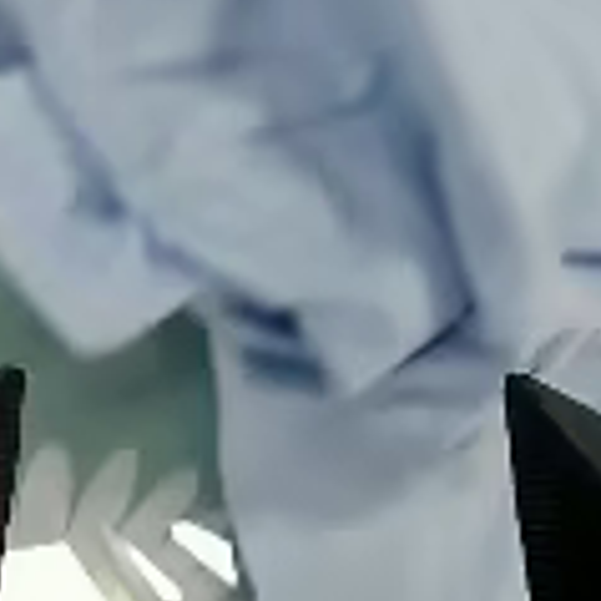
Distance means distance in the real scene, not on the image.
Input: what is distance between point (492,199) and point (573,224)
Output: 4 cm
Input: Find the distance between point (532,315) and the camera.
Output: 40 cm
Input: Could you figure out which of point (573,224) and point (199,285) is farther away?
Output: point (573,224)
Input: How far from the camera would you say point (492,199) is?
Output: 37 cm
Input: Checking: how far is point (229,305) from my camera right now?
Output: 32 cm
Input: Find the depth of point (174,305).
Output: 31 cm
